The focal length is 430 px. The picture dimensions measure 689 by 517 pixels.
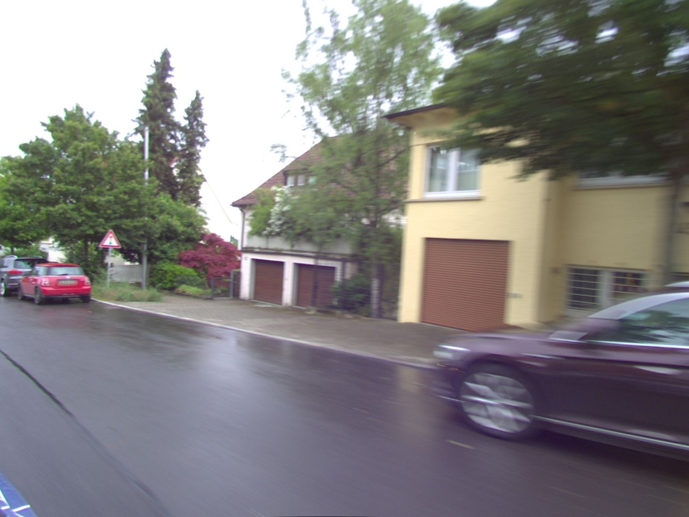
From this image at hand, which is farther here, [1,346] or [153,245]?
[153,245]

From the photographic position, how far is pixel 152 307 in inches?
563

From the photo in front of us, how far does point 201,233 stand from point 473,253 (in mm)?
17027

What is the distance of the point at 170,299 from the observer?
62.3 feet

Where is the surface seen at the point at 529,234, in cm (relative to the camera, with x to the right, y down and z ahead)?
(420, -52, 999)

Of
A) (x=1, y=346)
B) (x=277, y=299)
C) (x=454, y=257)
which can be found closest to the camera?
(x=1, y=346)

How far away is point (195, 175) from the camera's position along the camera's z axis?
26.5 m

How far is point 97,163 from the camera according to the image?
1798 cm

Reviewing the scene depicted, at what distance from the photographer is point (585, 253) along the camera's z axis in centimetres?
1013

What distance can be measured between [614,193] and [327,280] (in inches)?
401

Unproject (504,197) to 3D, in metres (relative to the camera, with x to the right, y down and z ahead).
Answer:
(3.80, -1.42, 10.38)

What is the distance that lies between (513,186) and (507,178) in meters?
0.26

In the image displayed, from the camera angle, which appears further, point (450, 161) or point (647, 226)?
point (450, 161)

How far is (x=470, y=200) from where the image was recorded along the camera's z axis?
10.9m

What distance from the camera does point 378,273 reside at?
46.3 feet

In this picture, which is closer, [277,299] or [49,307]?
[49,307]

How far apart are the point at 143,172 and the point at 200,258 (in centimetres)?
502

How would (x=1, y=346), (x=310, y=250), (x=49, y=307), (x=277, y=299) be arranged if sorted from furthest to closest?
1. (x=277, y=299)
2. (x=310, y=250)
3. (x=49, y=307)
4. (x=1, y=346)

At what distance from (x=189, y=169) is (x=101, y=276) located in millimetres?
10073

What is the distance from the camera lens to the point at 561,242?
10475mm

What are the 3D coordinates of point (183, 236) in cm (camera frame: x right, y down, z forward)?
(-905, -121, 2371)

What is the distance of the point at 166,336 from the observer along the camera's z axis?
22.9 meters

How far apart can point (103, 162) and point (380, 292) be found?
1633cm
